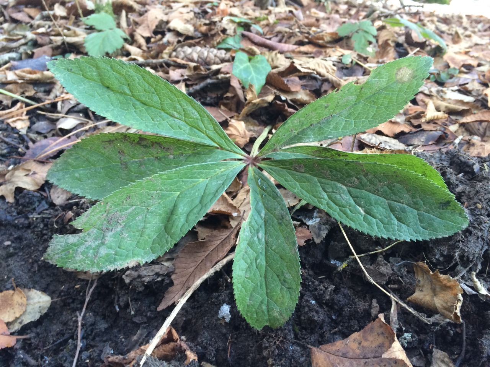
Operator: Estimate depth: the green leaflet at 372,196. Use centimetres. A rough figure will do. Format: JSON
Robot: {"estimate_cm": 16}
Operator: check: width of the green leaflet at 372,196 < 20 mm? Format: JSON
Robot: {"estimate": false}
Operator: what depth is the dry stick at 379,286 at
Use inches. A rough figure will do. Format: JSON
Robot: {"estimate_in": 7}
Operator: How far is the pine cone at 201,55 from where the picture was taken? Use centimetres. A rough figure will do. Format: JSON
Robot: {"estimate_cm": 32}
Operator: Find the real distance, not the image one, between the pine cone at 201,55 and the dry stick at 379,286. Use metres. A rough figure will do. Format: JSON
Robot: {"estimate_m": 0.25}
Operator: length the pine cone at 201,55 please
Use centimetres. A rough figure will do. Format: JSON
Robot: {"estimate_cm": 6}
